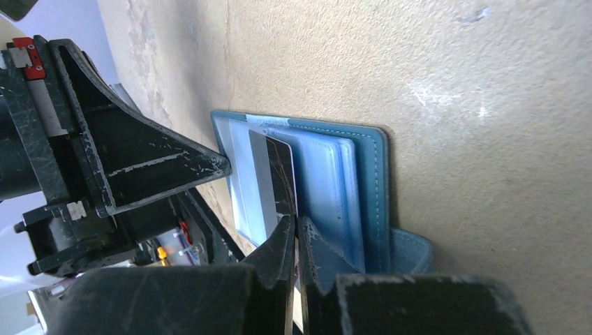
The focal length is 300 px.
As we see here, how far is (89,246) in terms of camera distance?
30.8 centimetres

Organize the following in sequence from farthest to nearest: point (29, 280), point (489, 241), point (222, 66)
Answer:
1. point (29, 280)
2. point (222, 66)
3. point (489, 241)

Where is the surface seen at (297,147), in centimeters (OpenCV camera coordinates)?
(-0.2, -1.1, 14.0)

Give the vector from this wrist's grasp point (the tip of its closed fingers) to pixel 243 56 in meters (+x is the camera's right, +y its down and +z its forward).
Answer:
(-0.030, -0.090, 0.019)

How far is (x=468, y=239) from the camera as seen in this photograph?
97 millimetres

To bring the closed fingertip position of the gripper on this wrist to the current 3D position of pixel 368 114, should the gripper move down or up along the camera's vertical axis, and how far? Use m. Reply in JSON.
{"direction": "up", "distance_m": 0.047}

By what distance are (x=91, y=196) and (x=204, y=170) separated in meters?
0.068

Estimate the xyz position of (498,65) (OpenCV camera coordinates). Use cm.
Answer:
(4.9, -2.6, 7.4)

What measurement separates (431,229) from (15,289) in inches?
15.25

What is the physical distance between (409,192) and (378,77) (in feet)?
0.137

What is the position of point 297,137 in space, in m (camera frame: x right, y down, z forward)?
(-0.002, -0.015, 0.137)

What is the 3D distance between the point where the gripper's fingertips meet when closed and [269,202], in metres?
0.034

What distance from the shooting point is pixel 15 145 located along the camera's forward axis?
15.5 cm

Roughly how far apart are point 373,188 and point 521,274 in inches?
2.02

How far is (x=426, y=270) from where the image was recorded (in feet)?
0.352

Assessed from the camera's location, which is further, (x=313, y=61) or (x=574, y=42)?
(x=313, y=61)

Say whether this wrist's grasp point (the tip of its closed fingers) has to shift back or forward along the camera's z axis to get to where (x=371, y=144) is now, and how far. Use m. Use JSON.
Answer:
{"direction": "back", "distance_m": 0.038}

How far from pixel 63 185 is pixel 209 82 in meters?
0.109

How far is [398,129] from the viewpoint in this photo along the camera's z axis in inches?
4.08

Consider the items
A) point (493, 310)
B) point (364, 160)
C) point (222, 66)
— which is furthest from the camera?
point (222, 66)

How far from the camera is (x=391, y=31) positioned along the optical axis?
0.093 meters

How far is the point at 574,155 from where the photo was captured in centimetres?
6.9

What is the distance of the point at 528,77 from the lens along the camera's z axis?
0.231 feet

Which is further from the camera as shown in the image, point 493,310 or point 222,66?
point 222,66

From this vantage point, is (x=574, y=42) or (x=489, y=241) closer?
(x=574, y=42)

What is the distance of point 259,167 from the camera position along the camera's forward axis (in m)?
0.176

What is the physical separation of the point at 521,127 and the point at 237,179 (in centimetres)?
17.8
